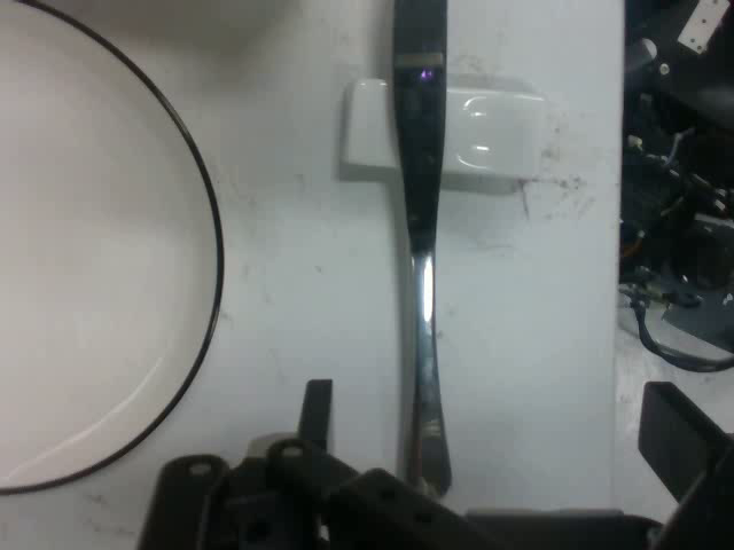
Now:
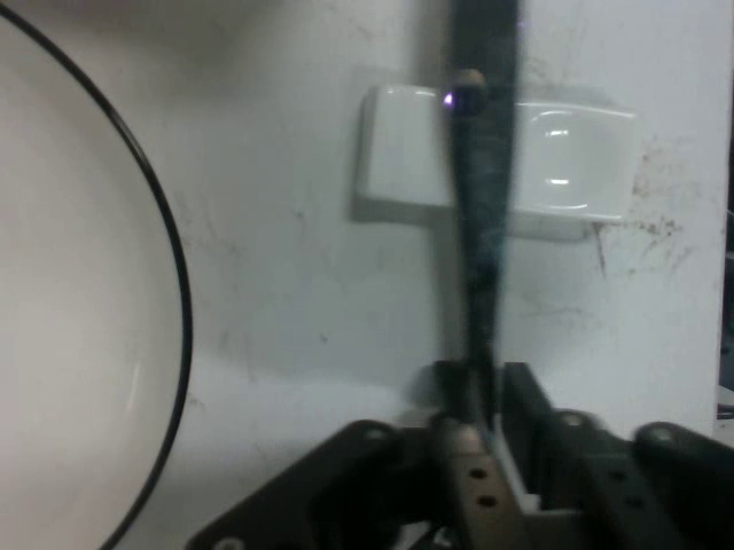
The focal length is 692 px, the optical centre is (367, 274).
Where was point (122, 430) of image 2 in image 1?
[173, 335]
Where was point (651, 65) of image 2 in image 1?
[560, 60]
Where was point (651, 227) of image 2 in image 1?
[563, 182]
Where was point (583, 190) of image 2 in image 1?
[503, 155]
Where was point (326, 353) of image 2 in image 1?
[321, 279]
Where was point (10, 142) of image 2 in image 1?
[91, 125]
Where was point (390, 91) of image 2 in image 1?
[363, 83]
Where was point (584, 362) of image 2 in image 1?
[514, 285]
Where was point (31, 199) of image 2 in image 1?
[106, 167]
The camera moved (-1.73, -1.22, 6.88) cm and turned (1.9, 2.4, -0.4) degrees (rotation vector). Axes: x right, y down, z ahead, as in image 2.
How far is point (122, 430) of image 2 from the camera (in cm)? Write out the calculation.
Match in image 1: (173, 335)
Lens distortion: small
Without the rotation = (173, 335) rotated by (-1.9, -2.4, 0.4) degrees = (140, 358)
Disparity in y = 358 - 430 = -72 px
Pixels from centre = 358 - 274 = 84 px
Depth = (focal length * move down - pixels from centre * move ahead) / disparity = (692 * (-1.22) - 84 * 6.88) / (-72) = (-844.24 - 577.92) / (-72) = -1422.16 / (-72) = 19.8 cm
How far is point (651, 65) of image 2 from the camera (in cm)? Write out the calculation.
Match in image 1: (560, 60)
Lens distortion: small
Without the rotation = (560, 60) rotated by (-1.9, -2.4, 0.4) degrees = (529, 88)
Disparity in x = 529 - 651 = -122 px
Pixels from centre = 529 - 367 = 162 px
Depth = (focal length * move right - pixels from centre * move ahead) / disparity = (692 * (-1.73) - 162 * 6.88) / (-122) = (-1197.16 - 1114.56) / (-122) = -2311.72 / (-122) = 18.9 cm
